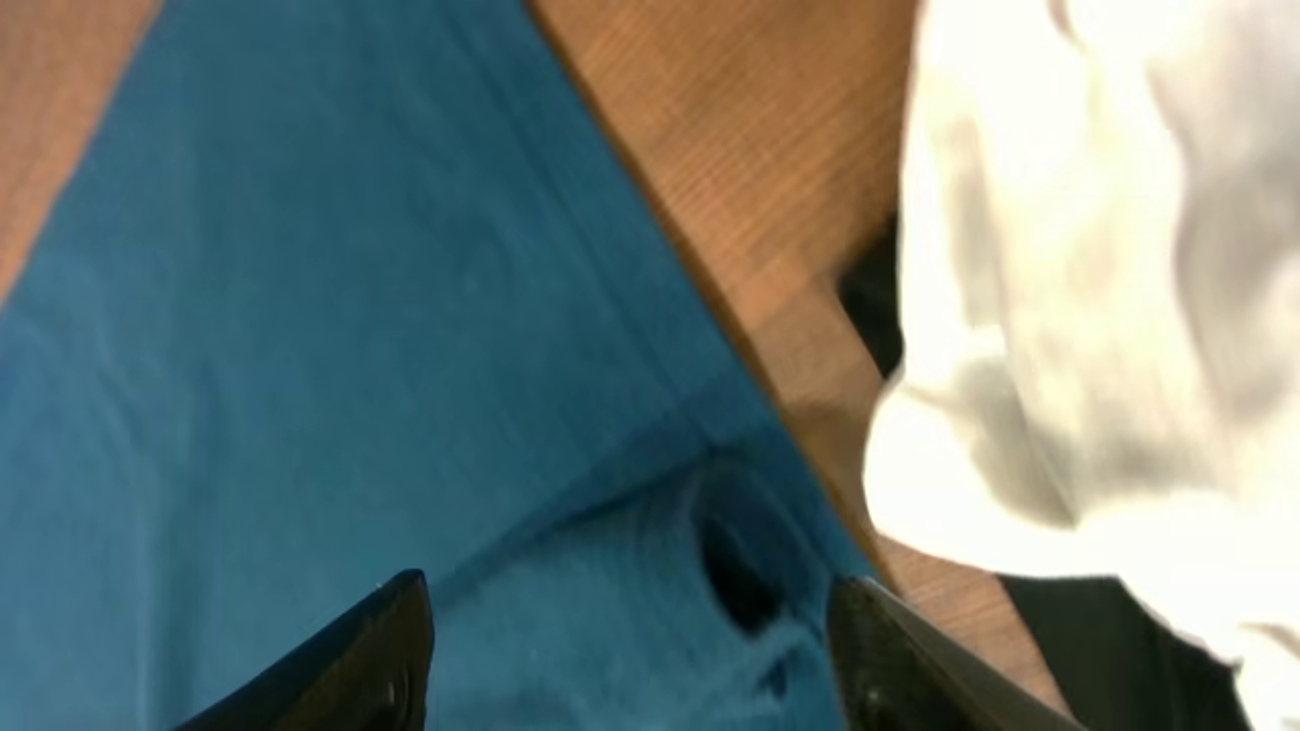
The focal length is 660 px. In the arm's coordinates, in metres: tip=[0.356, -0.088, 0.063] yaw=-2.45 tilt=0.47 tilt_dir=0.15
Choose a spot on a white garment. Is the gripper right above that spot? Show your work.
White garment: at (1085, 439)
Going straight down, the gripper lands at: (766, 453)
Error right in the picture ≈ 0.057 m
Error up in the picture ≈ 0.023 m
Picture right, in the arm's axes = (cos(yaw), sin(yaw)) = (cos(-2.45), sin(-2.45)) = (-0.770, -0.638)
Picture up, in the arm's axes = (-sin(yaw), cos(yaw)) = (0.638, -0.770)
Move = error right * picture right + error up * picture up = 0.057 * (-0.770, -0.638) + 0.023 * (0.638, -0.770) = (-0.029, -0.054) m
Goal = tip + move = (0.356, -0.088) + (-0.029, -0.054) = (0.327, -0.142) m
Distance to move = sqrt((-0.029)^2 + (-0.054)^2) = 0.061 m
Lined up (within 0.02 m)? 0.061 >= 0.02, so no
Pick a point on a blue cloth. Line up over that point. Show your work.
Blue cloth: at (372, 366)
Going straight down, the gripper lands at: (766, 453)
Error right in the picture ≈ -0.130 m
Error up in the picture ≈ 0.010 m
Picture right, in the arm's axes = (cos(yaw), sin(yaw)) = (cos(-2.45), sin(-2.45)) = (-0.770, -0.638)
Picture up, in the arm's axes = (-sin(yaw), cos(yaw)) = (0.638, -0.770)
Move = error right * picture right + error up * picture up = -0.130 * (-0.770, -0.638) + 0.010 * (0.638, -0.770) = (0.106, 0.075) m
Goal = tip + move = (0.356, -0.088) + (0.106, 0.075) = (0.462, -0.013) m
Distance to move = sqrt(0.106^2 + 0.075^2) = 0.130 m
Lined up before moving (within 0.02 m)? 0.130 >= 0.02, so no
